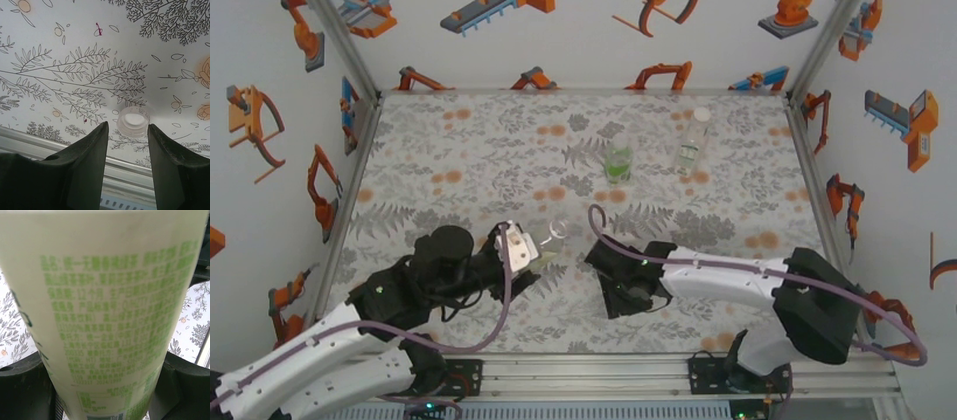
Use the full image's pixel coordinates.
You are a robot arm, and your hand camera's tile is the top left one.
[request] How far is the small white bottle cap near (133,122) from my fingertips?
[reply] Approximately 18 millimetres
